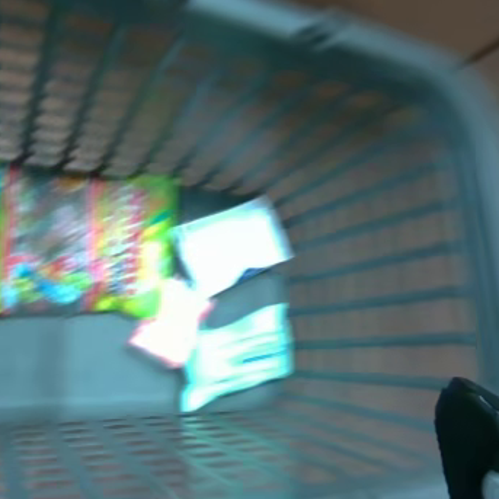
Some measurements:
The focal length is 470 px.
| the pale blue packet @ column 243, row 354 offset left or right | right: 1.8 in |
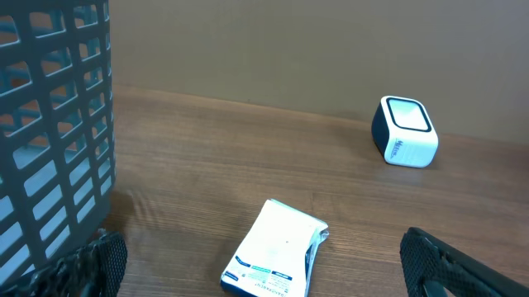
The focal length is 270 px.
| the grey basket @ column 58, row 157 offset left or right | left: 5.8 in |
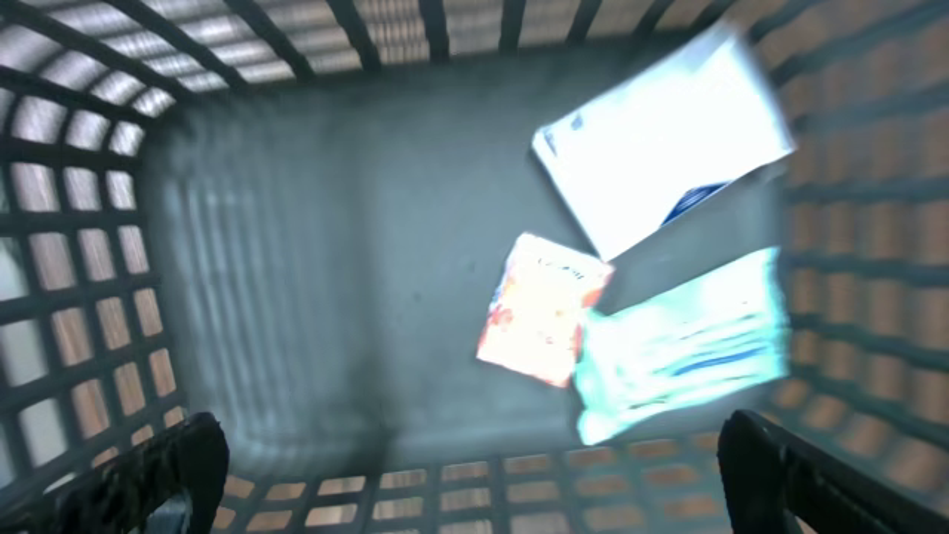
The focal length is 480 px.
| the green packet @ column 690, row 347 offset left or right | right: 4.5 in |
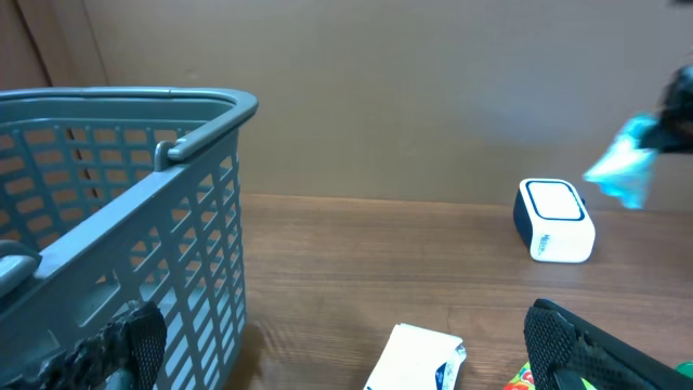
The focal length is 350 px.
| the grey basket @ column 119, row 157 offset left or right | left: 9.9 in |
